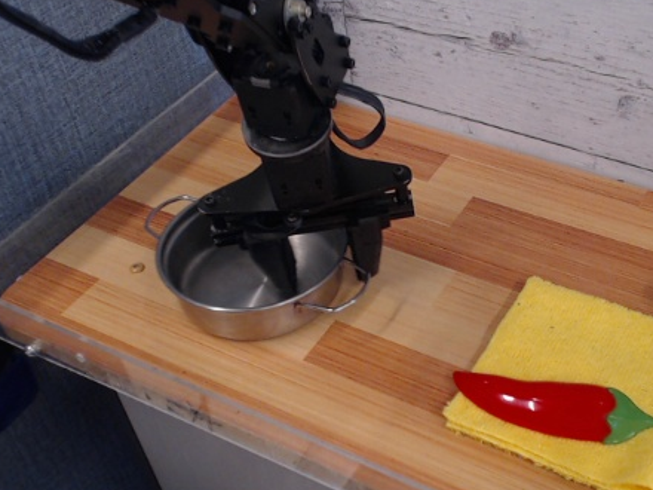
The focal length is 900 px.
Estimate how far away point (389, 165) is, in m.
0.439
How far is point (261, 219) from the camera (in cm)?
43.9
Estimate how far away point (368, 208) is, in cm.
44.3
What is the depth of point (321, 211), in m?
0.448
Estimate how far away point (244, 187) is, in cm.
43.6
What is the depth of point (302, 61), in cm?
34.9
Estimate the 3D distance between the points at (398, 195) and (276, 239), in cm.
6.4
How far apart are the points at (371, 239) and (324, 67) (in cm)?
10.7
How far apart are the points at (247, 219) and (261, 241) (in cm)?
1.3
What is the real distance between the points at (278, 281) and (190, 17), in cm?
17.9
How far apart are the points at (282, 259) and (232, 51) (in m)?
0.115
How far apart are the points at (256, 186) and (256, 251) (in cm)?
3.2
